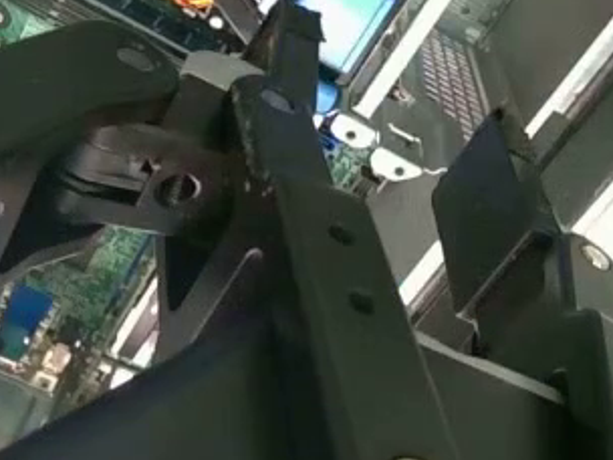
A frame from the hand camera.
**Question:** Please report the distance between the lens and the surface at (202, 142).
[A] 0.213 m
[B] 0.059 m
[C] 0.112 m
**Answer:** [C]

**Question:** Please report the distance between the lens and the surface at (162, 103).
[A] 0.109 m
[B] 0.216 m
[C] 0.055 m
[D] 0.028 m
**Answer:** [A]

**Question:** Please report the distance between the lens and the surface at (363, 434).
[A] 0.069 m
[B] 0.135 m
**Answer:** [A]

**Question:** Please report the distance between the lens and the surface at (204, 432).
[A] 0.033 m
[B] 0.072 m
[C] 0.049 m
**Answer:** [B]

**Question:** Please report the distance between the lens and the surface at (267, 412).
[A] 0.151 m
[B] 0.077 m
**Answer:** [B]

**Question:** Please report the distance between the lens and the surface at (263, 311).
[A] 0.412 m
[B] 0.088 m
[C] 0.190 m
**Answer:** [B]

